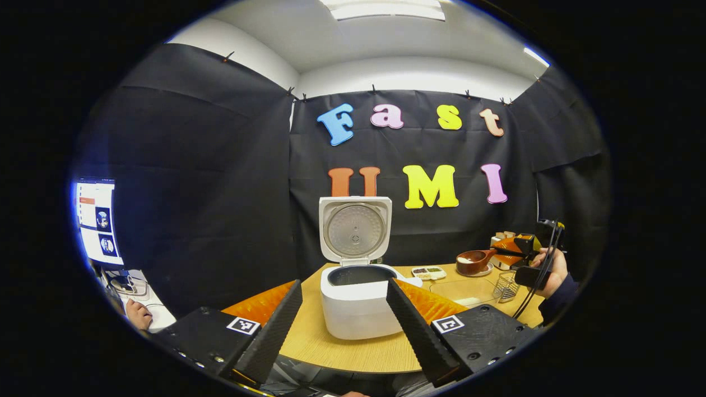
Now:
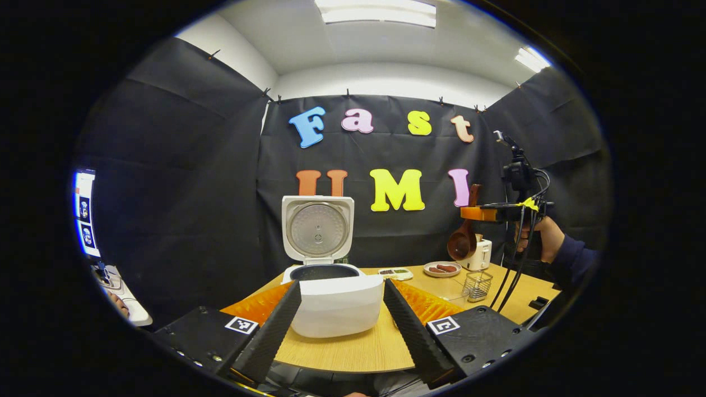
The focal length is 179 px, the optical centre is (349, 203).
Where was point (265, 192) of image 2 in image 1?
[297, 191]
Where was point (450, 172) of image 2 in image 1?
[482, 167]
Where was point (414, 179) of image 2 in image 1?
[448, 174]
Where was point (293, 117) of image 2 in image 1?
[321, 115]
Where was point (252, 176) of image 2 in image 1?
[284, 176]
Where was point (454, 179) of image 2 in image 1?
[487, 175]
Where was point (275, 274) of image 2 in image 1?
[308, 274]
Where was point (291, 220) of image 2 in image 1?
[328, 222]
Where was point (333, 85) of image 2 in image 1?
[358, 81]
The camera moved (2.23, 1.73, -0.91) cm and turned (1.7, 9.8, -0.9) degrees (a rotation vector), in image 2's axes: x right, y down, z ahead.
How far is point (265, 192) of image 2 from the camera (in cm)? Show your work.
In image 1: (297, 191)
Lens distortion: small
With the camera's turn undone = (297, 191) rotated by (-1.7, -9.8, 0.9) degrees = (262, 195)
Disparity in x = 262 − 265 = -3 px, too small to triangulate
Estimated depth ≈ 98.8 cm
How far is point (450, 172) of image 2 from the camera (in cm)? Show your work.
In image 1: (482, 167)
Lens distortion: too large to triangulate
Estimated depth ≈ 99.9 cm
